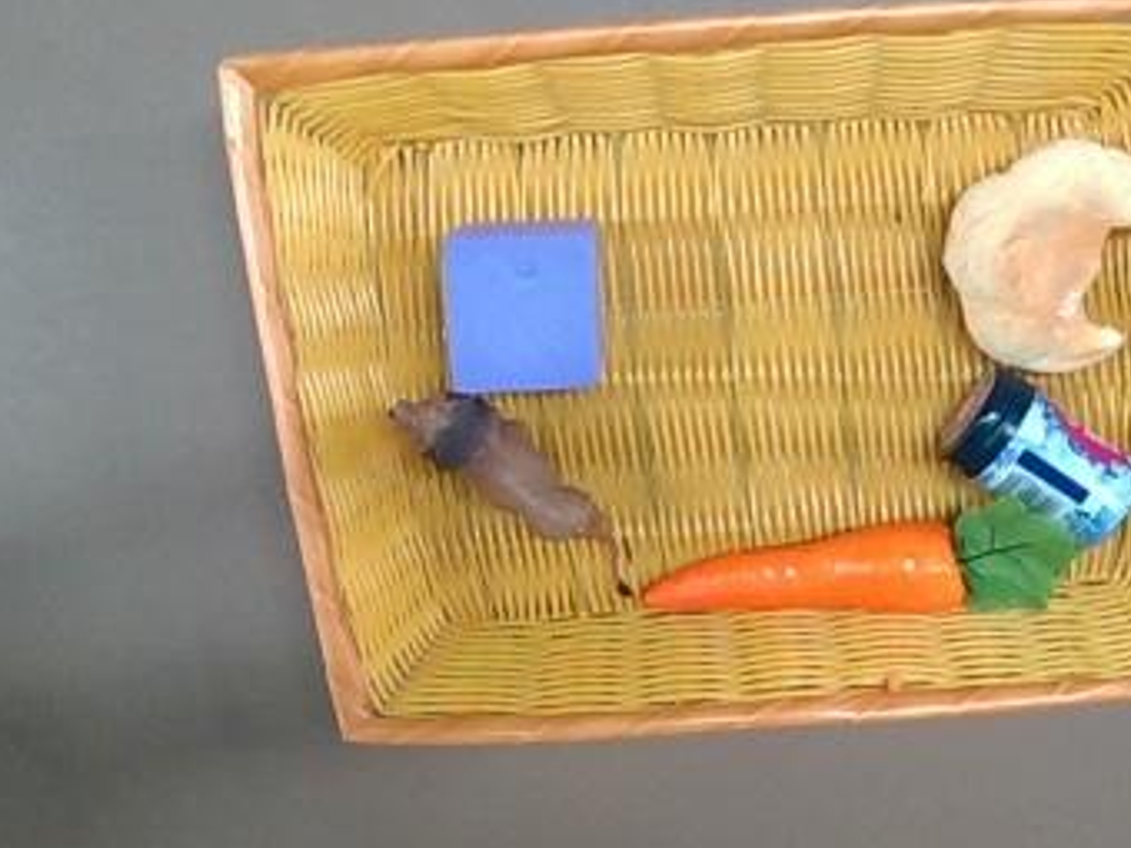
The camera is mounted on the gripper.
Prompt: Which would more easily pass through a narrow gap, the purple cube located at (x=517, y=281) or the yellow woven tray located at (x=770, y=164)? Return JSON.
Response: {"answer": "the purple cube"}

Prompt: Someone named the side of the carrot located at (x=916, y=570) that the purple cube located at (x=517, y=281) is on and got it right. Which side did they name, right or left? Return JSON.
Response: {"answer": "left"}

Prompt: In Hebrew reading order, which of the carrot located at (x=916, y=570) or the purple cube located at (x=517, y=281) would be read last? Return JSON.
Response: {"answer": "the purple cube"}

